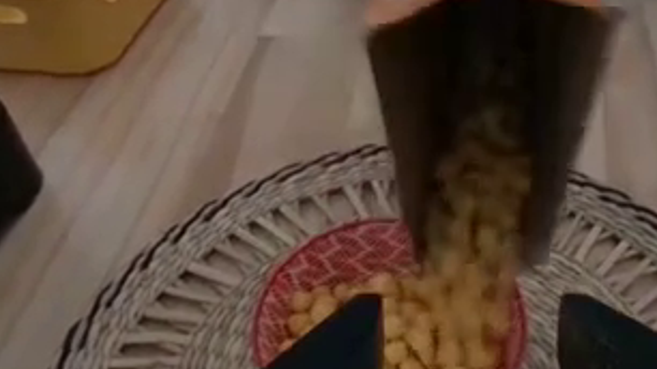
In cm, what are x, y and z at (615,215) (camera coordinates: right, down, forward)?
(17.8, 1.9, 41.2)

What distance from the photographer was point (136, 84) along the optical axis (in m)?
0.578

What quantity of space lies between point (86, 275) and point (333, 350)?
0.383 meters

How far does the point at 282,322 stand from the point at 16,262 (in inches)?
8.24

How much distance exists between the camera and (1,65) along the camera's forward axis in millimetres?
593

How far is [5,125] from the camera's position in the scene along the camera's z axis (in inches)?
18.06

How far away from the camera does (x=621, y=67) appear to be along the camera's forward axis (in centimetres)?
53.5

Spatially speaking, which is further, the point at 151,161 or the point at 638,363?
the point at 151,161

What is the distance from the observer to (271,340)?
318 millimetres

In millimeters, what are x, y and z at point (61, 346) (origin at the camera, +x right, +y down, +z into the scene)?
(-144, 89, 397)

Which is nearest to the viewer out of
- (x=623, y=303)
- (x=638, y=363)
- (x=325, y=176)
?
(x=638, y=363)

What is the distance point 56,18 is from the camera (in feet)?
1.786

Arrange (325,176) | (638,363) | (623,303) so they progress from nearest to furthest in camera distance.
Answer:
(638,363) < (623,303) < (325,176)

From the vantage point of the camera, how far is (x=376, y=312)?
0.101 metres

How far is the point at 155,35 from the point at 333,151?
0.228 metres

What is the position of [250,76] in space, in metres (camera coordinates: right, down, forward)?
(-0.060, -0.086, 0.572)

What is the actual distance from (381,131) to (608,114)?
6.65 inches

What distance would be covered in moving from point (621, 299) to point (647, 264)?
0.030 meters

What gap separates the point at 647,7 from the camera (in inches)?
23.56

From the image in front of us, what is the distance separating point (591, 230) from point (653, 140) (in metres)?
0.111

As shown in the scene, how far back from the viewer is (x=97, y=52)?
0.579 m

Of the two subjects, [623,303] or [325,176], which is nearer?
[623,303]
